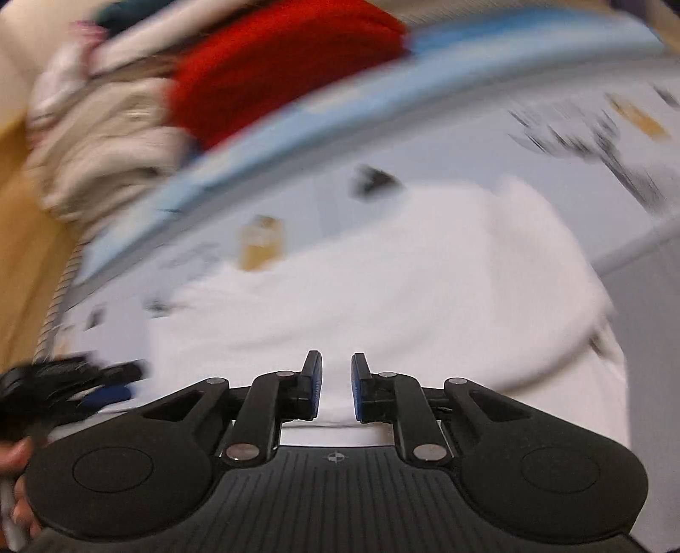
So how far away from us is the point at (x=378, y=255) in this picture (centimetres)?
33.6 cm

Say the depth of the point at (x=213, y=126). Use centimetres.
67.5 cm

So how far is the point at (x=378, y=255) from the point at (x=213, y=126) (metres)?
0.608 m

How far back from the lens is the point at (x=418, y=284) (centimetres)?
29.6 cm

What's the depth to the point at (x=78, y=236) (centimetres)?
89.3 cm

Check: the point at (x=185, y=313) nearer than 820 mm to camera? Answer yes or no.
yes

